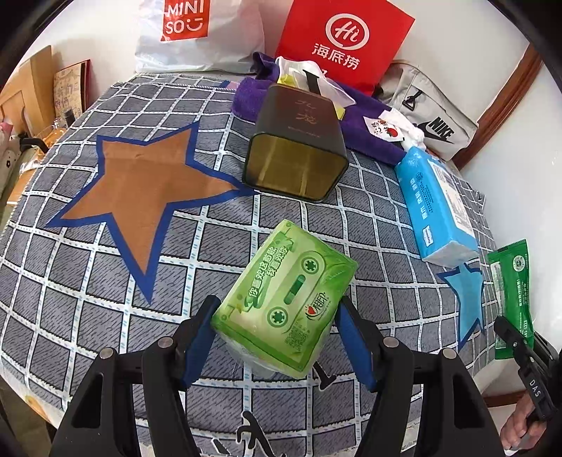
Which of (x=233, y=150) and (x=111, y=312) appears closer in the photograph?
(x=111, y=312)

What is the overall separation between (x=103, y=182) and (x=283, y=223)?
0.565 ft

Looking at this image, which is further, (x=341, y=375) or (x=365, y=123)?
(x=365, y=123)

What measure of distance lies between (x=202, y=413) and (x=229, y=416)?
0.057 ft

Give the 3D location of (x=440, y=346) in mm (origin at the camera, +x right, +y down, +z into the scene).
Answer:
(185, 116, 173)

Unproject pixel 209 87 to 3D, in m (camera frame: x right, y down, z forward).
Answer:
(-0.106, -0.244, 0.259)

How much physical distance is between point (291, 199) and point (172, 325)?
0.146 meters

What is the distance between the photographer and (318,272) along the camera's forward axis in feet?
0.370

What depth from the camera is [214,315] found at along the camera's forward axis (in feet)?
0.328

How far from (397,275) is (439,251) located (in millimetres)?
64

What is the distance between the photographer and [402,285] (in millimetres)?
192

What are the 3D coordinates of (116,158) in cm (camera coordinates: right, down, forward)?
(-16.3, -8.6, 16.0)

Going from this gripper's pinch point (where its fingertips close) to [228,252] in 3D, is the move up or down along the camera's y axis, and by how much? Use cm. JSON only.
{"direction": "up", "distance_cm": 2.9}

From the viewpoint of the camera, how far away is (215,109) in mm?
234

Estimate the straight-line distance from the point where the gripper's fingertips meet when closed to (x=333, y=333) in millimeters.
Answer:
57

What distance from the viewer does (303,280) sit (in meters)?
0.110

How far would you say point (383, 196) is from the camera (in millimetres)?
250

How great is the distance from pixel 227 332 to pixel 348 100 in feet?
1.229

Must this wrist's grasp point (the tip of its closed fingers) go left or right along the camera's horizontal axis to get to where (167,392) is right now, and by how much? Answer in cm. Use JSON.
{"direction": "left", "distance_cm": 3.4}

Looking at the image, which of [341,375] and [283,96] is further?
[283,96]

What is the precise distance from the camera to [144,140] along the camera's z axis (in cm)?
18.0

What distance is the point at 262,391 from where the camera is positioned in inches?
4.66

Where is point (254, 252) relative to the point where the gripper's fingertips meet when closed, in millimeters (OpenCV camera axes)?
(-17, -28, 30)

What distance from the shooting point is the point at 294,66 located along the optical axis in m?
0.285

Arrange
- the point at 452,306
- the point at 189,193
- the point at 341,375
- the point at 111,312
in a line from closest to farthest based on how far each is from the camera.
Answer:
the point at 111,312
the point at 341,375
the point at 189,193
the point at 452,306

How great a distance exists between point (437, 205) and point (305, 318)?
213mm

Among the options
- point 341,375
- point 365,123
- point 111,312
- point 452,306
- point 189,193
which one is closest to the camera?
point 111,312
